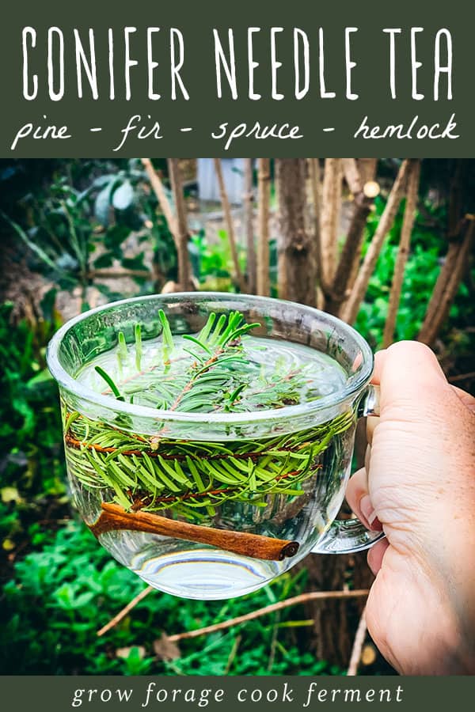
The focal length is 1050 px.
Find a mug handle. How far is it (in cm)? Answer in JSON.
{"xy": [353, 527], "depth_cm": 39.8}
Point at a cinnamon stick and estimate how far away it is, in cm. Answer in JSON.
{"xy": [194, 532], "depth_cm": 33.3}
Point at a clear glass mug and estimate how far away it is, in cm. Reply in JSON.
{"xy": [228, 513], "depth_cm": 33.0}
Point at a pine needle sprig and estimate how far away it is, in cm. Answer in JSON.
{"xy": [196, 460], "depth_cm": 32.2}
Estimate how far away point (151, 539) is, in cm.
34.2
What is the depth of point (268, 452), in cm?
32.6
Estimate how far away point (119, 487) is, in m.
0.333
